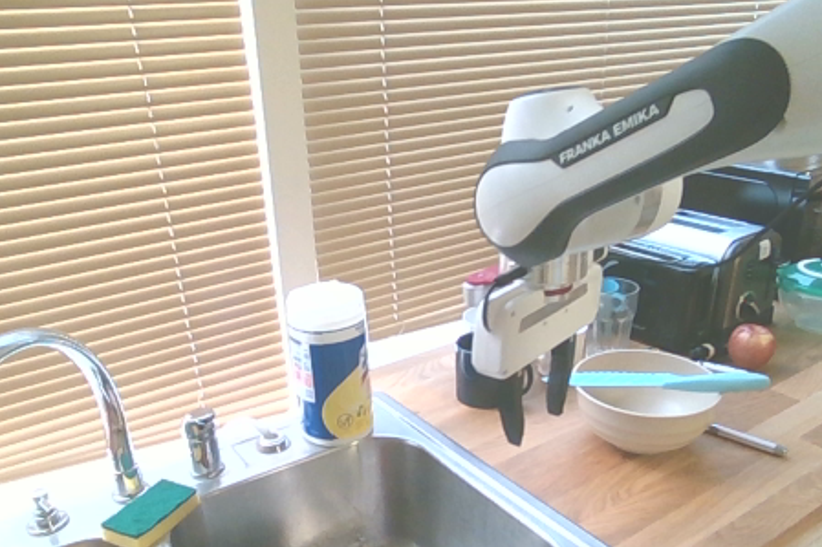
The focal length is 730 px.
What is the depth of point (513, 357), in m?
0.698
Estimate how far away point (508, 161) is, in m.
0.562
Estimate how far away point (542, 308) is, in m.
0.726
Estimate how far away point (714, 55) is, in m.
0.426
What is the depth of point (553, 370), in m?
0.814
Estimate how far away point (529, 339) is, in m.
0.714
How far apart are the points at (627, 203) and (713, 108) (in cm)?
15.4
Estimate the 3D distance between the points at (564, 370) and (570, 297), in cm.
8.8
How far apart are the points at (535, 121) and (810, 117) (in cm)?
26.8
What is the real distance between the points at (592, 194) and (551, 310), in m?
0.244
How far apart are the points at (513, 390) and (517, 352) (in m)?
0.053
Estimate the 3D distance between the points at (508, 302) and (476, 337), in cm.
4.6
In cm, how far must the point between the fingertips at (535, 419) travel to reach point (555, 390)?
4.5
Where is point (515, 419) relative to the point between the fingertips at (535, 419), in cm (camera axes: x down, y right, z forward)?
-0.5, -3.2, -4.7
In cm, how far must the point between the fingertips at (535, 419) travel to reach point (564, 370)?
6.3
